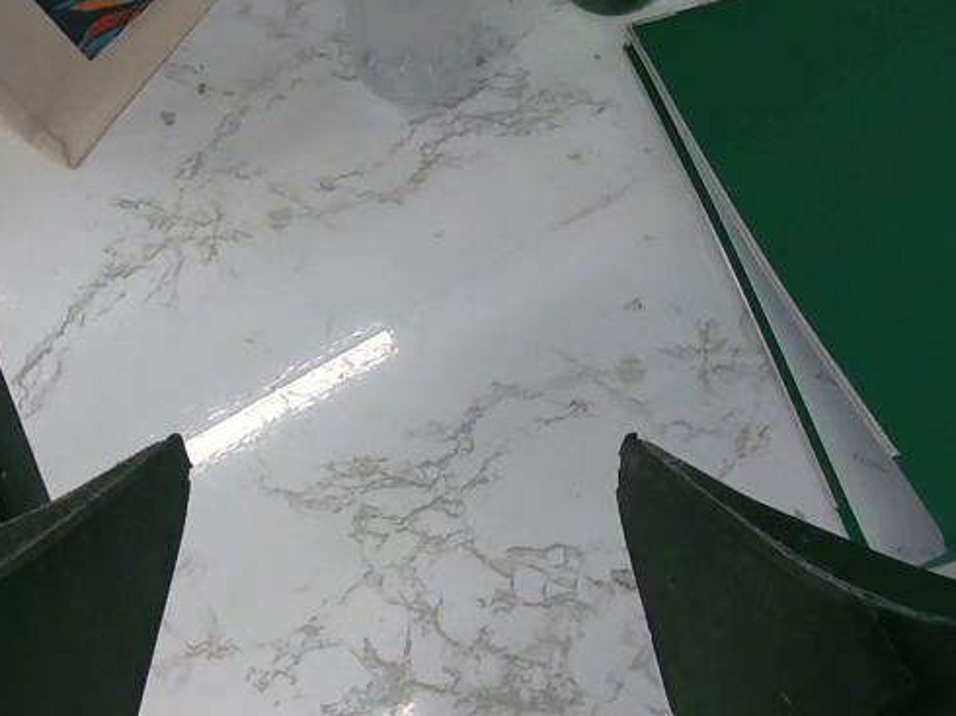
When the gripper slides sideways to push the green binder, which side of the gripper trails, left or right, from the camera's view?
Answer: Left
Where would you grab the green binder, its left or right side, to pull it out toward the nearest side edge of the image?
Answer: Right
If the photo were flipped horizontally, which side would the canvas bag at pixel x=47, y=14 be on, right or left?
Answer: Right
